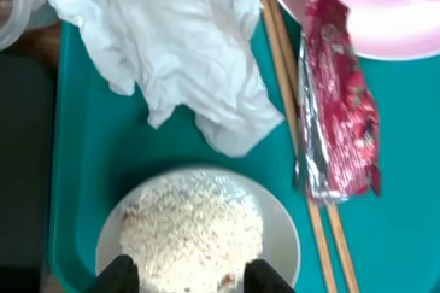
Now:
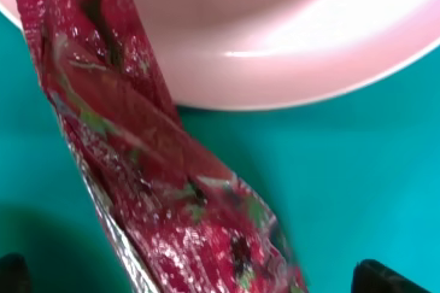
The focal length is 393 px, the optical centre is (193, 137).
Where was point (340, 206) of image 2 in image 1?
[402, 122]
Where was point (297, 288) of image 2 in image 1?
[377, 161]
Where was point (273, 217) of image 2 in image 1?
[378, 115]
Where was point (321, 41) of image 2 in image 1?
[414, 29]
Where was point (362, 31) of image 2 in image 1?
[435, 27]
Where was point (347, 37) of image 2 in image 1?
[427, 29]
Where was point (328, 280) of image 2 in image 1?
[388, 164]
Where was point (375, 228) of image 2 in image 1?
[418, 137]
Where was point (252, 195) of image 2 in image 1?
[374, 101]
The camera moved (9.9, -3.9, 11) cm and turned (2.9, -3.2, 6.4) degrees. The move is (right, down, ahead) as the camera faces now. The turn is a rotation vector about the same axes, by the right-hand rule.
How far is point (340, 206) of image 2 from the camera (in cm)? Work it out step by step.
Match in image 1: (402, 122)
Lens distortion: small
With the camera's turn undone = (402, 122) rotated by (-2.9, 3.2, -6.4) degrees = (429, 117)
Parallax in x = 429 − 340 = 89 px
Pixels from centre = 429 − 193 = 236 px
Depth = (focal length × move right − pixels from centre × move ahead) ÷ parallax = (393 × 9.9 − 236 × 11) ÷ 89 = (3890.7 − 2596) ÷ 89 = 1294.7 ÷ 89 = 14.5 cm
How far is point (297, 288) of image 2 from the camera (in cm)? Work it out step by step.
Match in image 1: (377, 161)
Lens distortion: small
With the camera's turn undone = (377, 161) rotated by (-2.9, 3.2, -6.4) degrees = (408, 159)
Parallax in y = 159 − 288 = -129 px
Pixels from centre = 159 − 137 = 22 px
Depth = (focal length × move down − pixels from centre × move ahead) ÷ parallax = (393 × (-3.9) − 22 × 11) ÷ (-129) = (-1532.7 − 242) ÷ (-129) = -1774.7 ÷ (-129) = 13.8 cm
